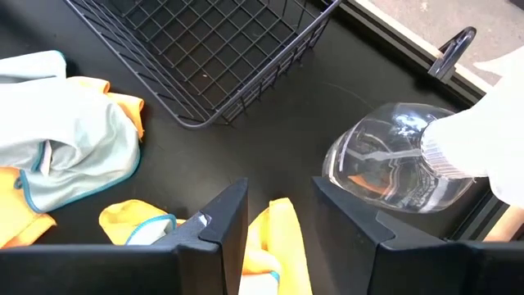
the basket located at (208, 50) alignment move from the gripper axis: Left by 0.084 meters, then up by 0.049 meters.
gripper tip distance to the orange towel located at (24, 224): 0.399 meters.
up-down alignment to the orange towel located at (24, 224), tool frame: Down by 0.159 meters.
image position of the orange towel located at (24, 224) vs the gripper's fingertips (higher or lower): Lower.
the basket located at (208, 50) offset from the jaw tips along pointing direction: 0.299 meters.
